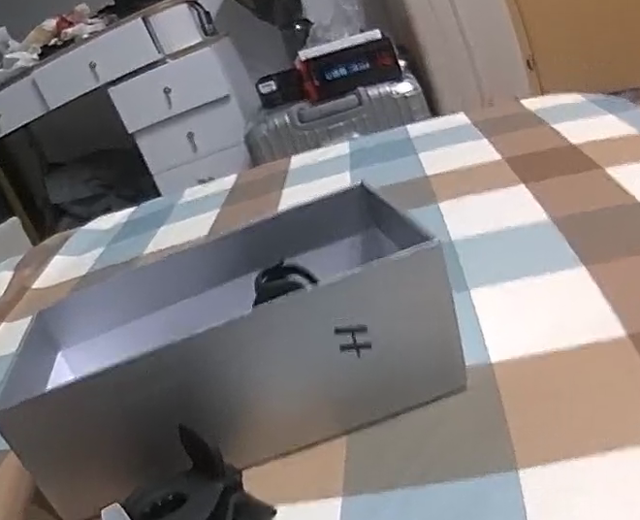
depth of the surface at x=129, y=309:
29.2 cm
the surface at x=182, y=491 distance to camera:
17.7 cm
the surface at x=182, y=491 → the surface at x=80, y=298 length:
14.3 cm
measured depth of the surface at x=336, y=94:
144.1 cm
